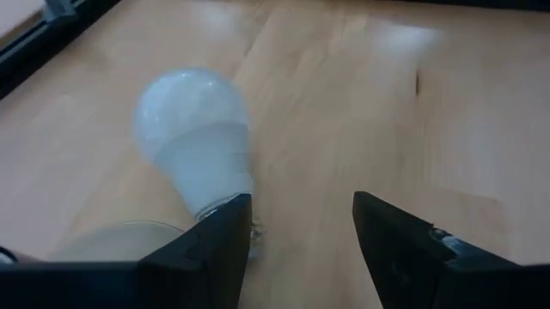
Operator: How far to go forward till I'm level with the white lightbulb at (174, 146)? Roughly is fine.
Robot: 2 centimeters
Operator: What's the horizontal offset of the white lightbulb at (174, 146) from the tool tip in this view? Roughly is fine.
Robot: 6 centimeters to the left
